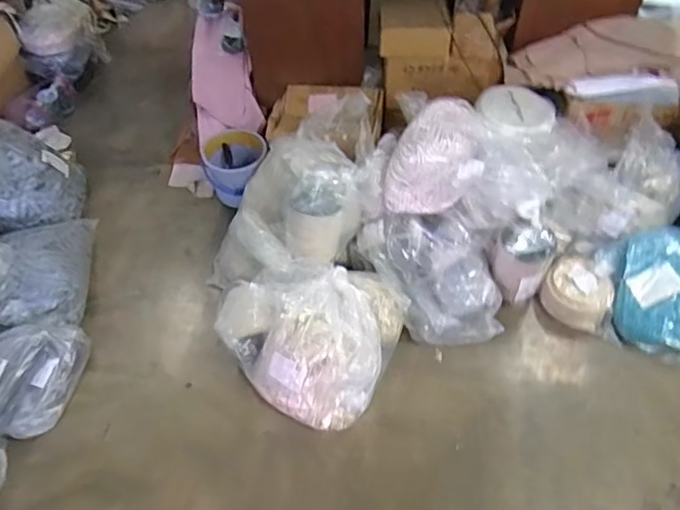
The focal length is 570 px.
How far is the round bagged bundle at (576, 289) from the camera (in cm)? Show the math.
Edge pixels: (546, 273), (610, 310)
Physical size ≈ 20.9 cm
Size in the image = sqrt((610 - 546)^2 + (310 - 273)^2) = 74 px
Distance = focal length * physical size / size in the image = 570 * 20.9 / 74 = 161.0 cm
